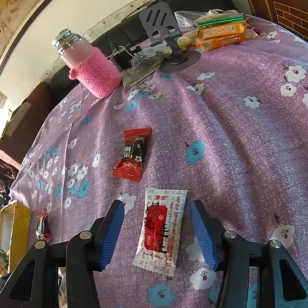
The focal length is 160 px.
In this image, the depth of the pink-sleeved bottle at (89, 64) is roughly 271 millimetres.
Relative to the camera, the phone stand at (165, 30) sits at a depth of 219 millimetres.
Checking the point at (216, 29) against the point at (118, 35), the one with less depth is the point at (216, 29).
The camera is separated from the point at (256, 139) by 118 millimetres.
